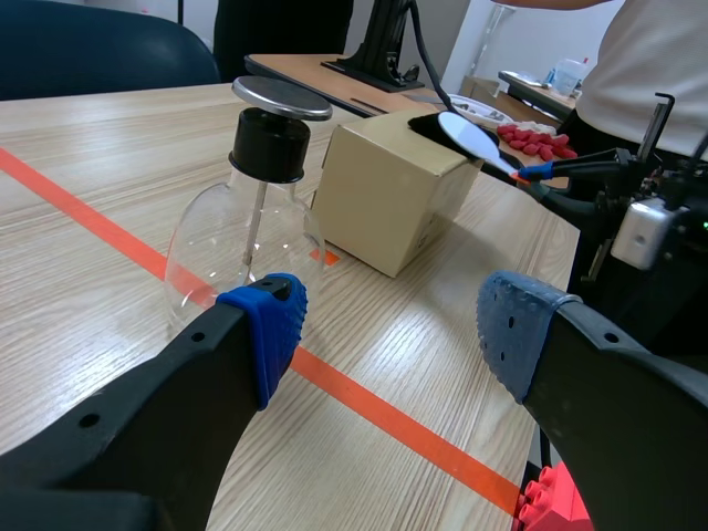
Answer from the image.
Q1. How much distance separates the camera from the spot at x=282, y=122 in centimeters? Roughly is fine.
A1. roughly 21 centimeters

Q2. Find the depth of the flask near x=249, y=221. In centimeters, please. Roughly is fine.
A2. roughly 23 centimeters

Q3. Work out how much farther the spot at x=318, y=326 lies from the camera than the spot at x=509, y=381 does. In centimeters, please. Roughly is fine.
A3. roughly 19 centimeters

